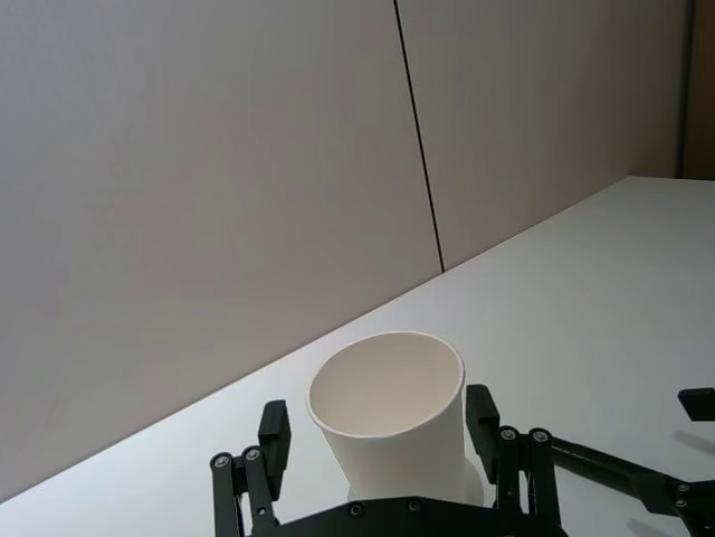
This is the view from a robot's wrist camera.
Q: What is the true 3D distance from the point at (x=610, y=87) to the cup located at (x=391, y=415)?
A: 0.647 m
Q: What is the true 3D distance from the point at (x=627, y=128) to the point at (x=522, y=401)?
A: 0.588 m
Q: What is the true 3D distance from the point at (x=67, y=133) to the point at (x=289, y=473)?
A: 0.320 m
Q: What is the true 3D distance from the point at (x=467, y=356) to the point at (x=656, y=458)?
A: 0.164 m
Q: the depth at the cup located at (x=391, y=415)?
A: 0.284 m
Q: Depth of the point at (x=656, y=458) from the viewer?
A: 0.279 m
